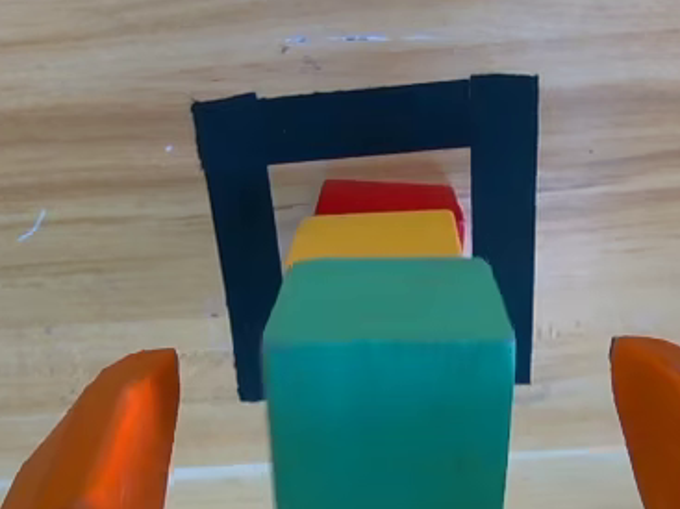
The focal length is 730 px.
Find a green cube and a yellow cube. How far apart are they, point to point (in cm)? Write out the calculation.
Green cube: pixel (386, 352), depth ≈ 11.2 cm
Yellow cube: pixel (423, 232), depth ≈ 17.1 cm
Offset in the image plane ≈ 2.9 cm
Depth offset = 17.1 - 11.2 = 5.9 cm
Distance = √(offset in the image plane² + depth offset²) = √(2.9² + 5.9²) = 6.6 cm
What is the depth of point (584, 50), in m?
0.208
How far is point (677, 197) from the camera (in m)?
0.224
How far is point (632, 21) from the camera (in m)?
0.204
